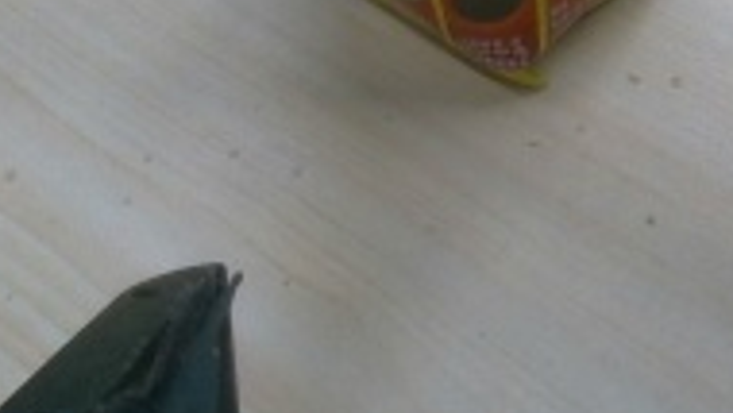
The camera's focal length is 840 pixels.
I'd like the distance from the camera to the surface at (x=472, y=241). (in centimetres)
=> 14.9 centimetres
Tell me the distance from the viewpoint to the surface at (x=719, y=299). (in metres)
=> 0.141 metres
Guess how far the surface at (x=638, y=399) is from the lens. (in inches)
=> 5.2 inches
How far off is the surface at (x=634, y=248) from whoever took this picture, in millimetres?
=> 147 millimetres
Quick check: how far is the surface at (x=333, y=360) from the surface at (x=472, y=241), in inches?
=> 1.3 inches
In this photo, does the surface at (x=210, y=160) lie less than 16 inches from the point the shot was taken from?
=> Yes
